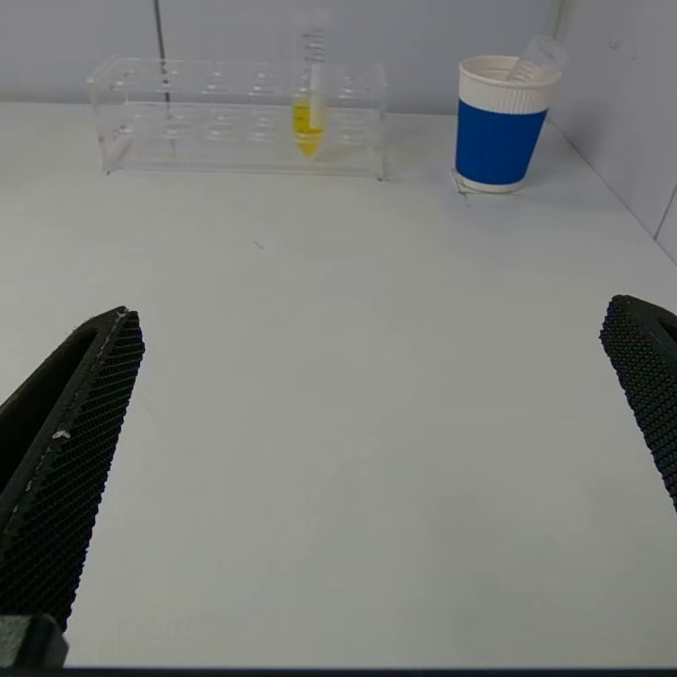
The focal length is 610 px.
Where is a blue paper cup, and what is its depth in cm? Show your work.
Pixel: (502, 104)
Edges: (504, 192), (511, 56)
Size in pixels = √((511 - 504)² + (192 - 56)²) = 136 px
Real size ≈ 11.1 cm
Distance from the camera = focal length · real size / size in pixels = 610 · 11.1 / 136 = 49.8 cm
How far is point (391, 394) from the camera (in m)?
0.313
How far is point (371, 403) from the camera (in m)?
0.307
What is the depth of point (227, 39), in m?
0.628
